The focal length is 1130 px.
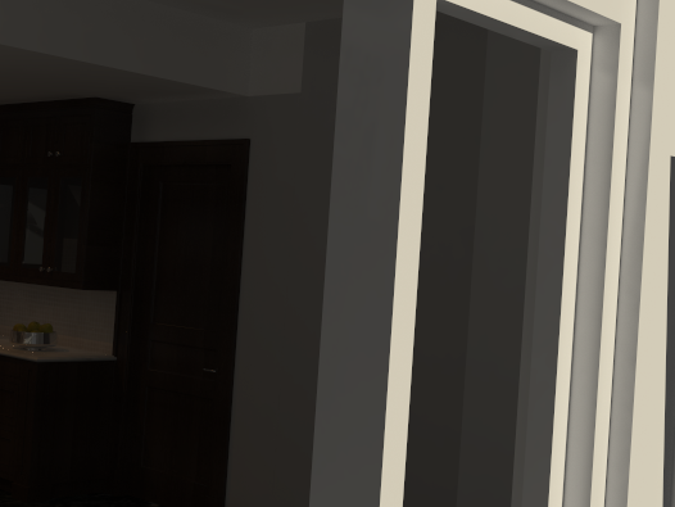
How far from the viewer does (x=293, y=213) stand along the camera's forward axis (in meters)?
6.49

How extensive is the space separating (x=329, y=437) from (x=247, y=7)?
4.59m

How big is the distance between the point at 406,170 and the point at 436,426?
4.02m

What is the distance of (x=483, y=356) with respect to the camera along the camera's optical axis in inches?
172

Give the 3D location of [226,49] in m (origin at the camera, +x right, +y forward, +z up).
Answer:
(-0.65, 6.64, 1.20)

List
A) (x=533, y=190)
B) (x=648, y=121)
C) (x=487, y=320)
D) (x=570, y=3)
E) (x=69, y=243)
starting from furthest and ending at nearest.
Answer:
(x=69, y=243) > (x=487, y=320) > (x=533, y=190) > (x=648, y=121) > (x=570, y=3)

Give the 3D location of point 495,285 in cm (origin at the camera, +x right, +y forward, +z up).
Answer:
(60, 434, -12)

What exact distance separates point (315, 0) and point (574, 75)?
369cm

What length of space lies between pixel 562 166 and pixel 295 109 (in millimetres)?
4196

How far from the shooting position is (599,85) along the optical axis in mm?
2467

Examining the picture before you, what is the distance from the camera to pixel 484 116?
4.41m

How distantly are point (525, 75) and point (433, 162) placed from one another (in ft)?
5.21

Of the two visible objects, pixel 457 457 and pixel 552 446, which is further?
pixel 457 457

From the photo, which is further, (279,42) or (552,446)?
(279,42)

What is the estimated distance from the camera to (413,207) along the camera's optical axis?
6.24 feet

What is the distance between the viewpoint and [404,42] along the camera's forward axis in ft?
6.18

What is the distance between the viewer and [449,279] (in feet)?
18.9

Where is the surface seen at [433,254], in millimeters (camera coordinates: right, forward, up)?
(488, 5824, -6)

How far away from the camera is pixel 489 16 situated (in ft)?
7.11

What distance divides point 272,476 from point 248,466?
8.0 inches

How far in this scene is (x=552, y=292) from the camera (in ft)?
8.02

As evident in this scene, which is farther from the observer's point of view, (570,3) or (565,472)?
(565,472)

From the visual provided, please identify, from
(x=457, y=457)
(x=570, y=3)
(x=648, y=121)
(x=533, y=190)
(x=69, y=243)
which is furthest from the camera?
(x=69, y=243)
